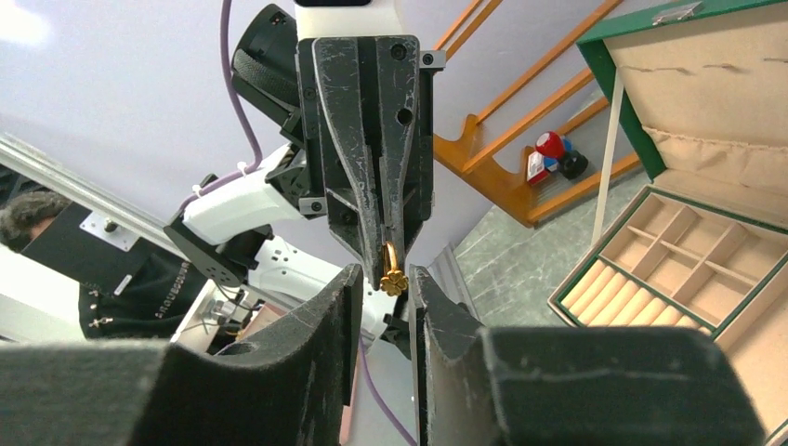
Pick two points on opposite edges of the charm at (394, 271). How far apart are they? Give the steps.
True size ~ 1.8 cm
Edge pixels: (394, 249), (394, 295)
Size in pixels = 295 - 249 = 46 px
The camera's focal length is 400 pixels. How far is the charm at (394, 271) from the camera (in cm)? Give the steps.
Distance from the camera = focal length * true size / size in pixels = 400 * 1.8 / 46 = 15.7 cm
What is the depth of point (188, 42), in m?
0.680
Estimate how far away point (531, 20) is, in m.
0.706
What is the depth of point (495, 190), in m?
0.634
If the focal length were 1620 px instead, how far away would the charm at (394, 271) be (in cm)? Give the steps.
Distance from the camera = focal length * true size / size in pixels = 1620 * 1.8 / 46 = 63.4 cm
